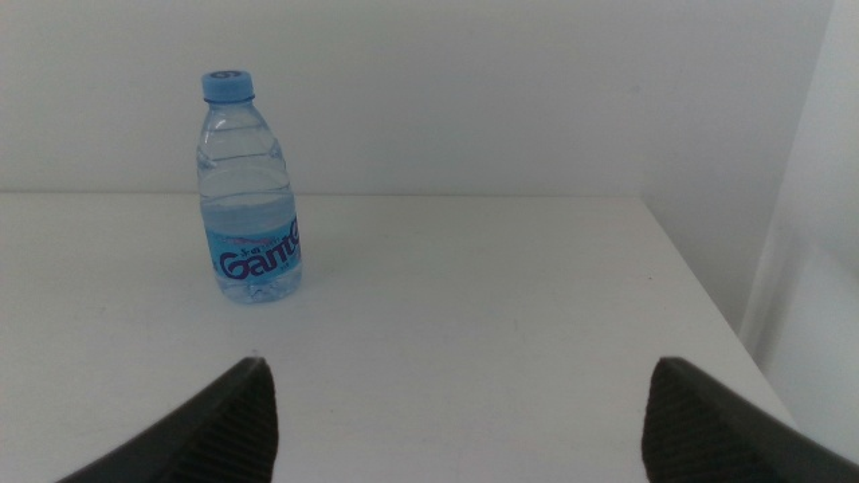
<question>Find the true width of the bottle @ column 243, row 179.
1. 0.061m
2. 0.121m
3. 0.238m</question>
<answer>1</answer>
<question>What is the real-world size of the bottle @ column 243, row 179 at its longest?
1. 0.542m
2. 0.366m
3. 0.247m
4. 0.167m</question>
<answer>4</answer>
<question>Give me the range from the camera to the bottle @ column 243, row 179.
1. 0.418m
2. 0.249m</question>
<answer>1</answer>
